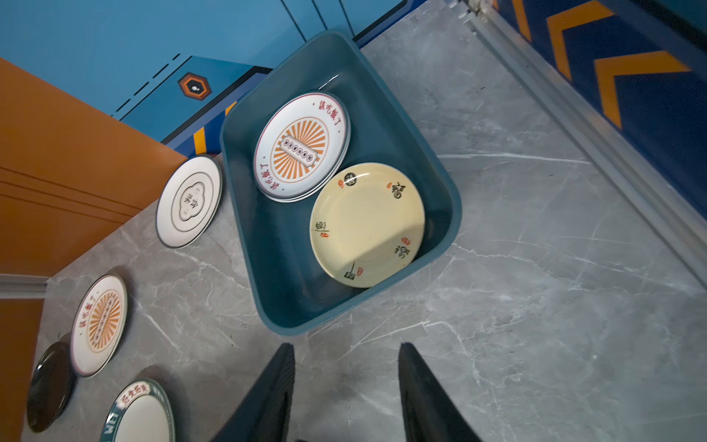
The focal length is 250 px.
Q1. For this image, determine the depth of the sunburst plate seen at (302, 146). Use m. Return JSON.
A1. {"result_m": 0.401}

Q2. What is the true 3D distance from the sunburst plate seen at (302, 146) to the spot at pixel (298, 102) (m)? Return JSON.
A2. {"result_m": 0.078}

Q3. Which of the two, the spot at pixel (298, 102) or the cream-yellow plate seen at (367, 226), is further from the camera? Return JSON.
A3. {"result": "spot at pixel (298, 102)"}

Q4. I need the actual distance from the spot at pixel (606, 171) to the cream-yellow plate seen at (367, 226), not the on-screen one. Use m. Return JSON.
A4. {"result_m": 0.254}

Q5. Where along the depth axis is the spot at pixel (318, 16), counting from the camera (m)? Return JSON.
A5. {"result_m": 0.381}

